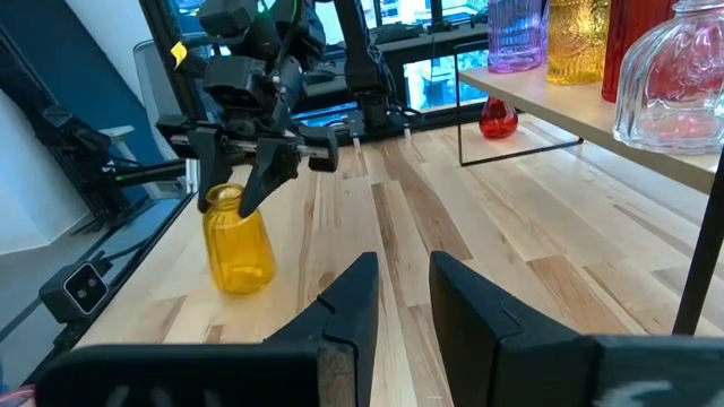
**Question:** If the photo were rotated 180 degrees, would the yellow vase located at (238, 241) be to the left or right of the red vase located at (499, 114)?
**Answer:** right

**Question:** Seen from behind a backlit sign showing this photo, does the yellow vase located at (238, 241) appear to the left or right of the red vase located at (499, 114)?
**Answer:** right

